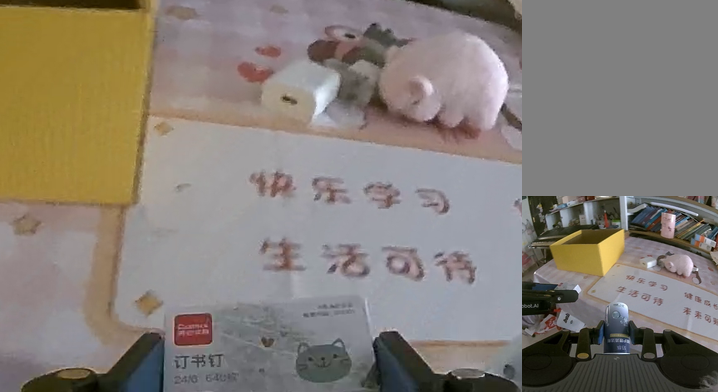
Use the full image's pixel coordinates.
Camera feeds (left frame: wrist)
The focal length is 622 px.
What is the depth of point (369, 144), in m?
0.46
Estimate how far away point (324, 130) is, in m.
0.46
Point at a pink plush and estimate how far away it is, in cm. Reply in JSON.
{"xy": [448, 79], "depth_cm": 46.3}
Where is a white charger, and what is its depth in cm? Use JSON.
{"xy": [302, 95], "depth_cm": 45.0}
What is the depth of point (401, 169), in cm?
44.0
